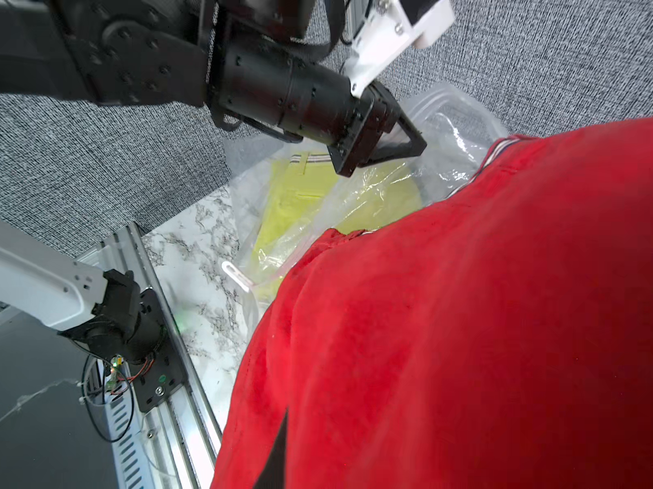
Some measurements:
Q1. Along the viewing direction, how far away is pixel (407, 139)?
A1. 0.257 m

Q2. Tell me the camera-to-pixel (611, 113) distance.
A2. 0.435 m

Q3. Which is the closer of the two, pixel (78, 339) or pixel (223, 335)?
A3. pixel (78, 339)

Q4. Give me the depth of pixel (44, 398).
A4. 0.451 m

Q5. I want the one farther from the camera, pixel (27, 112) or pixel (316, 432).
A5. pixel (27, 112)

